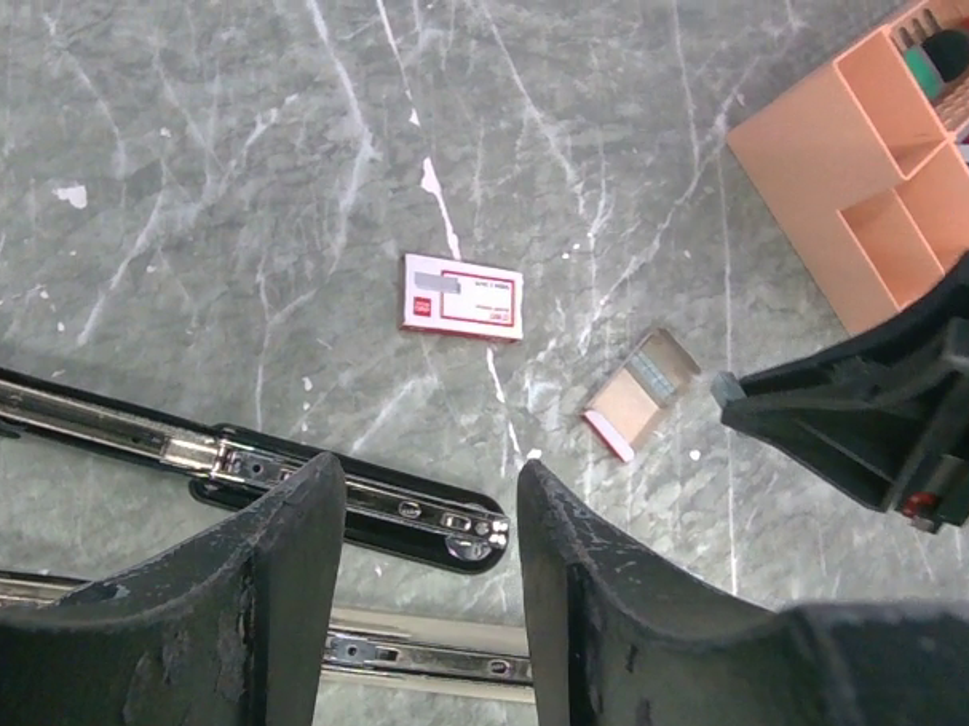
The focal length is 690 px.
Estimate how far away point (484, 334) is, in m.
0.370
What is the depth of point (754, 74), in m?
0.505
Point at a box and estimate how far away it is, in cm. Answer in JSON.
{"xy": [462, 295], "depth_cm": 36.8}
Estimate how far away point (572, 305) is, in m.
0.407
